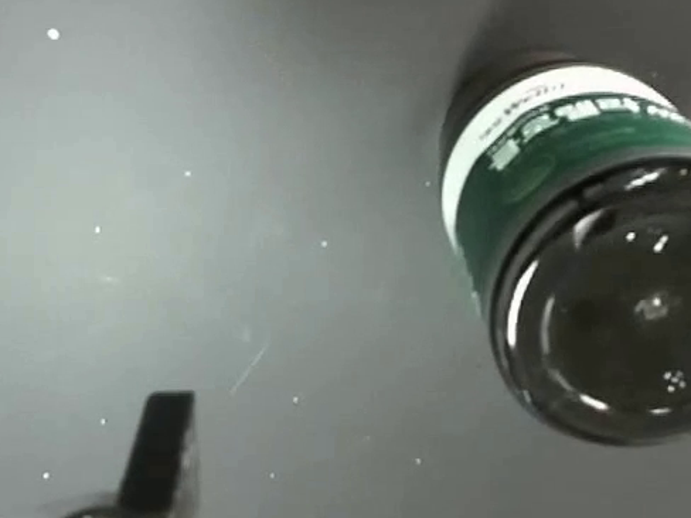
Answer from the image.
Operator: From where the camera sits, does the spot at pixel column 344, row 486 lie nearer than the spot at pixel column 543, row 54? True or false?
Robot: False.
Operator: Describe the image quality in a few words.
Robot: Dim, slightly blurry and low in colour
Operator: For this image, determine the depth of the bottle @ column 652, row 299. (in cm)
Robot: 21.1
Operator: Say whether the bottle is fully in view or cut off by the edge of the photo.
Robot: The bottle is cut off by the right edge of the photo.
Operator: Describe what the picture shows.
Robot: A dark bottle with a green and white label is at the right on a plain grey surface dotted with small white specks, with a dark gripper finger at the lower left.
